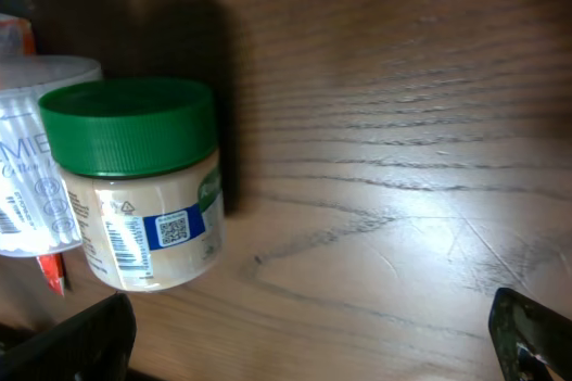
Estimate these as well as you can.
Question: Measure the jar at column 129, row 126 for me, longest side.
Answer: Around 94 mm.

